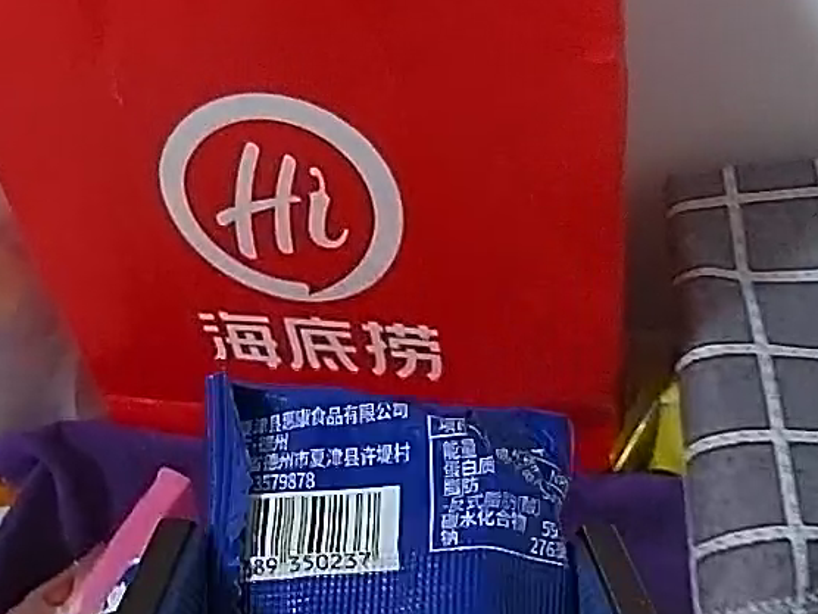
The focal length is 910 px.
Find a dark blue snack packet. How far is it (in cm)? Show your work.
Position in the image: (389, 544)
Endpoints: (215, 569), (570, 569)
Apparent span = 570 − 215 = 355 px
Physical span ≈ 4.4 cm
Depth = focal length × physical span ÷ apparent span = 910 × 4.4 ÷ 355 = 11.3 cm
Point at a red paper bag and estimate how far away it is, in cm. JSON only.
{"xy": [292, 71], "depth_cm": 26.4}
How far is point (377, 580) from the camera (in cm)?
10.5
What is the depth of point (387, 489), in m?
0.113
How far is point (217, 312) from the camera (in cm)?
34.2
